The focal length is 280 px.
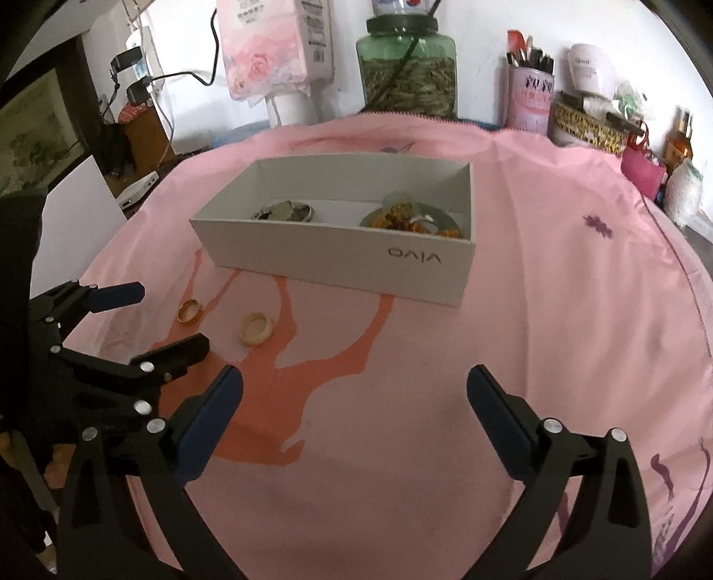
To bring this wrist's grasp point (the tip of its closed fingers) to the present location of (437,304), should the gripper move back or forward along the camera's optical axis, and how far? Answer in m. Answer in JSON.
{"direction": "forward", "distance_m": 0.020}

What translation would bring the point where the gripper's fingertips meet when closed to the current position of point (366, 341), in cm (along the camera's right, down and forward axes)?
(0.5, -1.1, 1.3)

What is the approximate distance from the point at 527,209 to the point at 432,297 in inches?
5.37

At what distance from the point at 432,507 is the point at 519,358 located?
8.4 centimetres

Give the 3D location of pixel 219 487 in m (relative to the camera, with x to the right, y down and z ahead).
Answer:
(-0.066, 0.096, 0.097)

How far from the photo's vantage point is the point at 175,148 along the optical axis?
519 millimetres

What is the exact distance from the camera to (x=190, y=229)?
24.4 cm

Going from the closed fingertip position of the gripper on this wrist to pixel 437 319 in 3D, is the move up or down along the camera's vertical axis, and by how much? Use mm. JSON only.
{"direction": "up", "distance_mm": 22}

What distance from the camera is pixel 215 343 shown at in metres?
0.15

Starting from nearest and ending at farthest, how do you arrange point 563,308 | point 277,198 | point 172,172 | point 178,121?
point 563,308 < point 277,198 < point 172,172 < point 178,121

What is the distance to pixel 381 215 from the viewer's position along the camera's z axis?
168 millimetres

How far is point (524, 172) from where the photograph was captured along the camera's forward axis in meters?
0.23

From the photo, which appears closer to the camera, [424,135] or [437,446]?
[437,446]

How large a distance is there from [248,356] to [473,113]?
40.4 centimetres

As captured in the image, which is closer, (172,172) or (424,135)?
(424,135)

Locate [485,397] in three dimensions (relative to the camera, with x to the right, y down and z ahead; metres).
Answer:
(0.049, 0.039, 0.089)

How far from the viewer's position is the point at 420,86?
0.23 meters

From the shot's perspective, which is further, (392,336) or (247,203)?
(247,203)

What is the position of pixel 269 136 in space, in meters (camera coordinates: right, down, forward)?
(-0.111, -0.205, 0.307)

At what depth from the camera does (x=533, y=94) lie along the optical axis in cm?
20.2

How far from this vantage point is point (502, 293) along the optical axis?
5.74 inches

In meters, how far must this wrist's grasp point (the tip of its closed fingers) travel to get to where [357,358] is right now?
0.007

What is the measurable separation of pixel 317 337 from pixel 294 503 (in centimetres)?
8.7

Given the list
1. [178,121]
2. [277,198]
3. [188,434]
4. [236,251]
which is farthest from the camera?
[178,121]

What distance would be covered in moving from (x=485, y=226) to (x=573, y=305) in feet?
0.29

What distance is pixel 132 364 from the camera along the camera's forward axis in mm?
98

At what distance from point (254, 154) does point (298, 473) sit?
1.198 ft
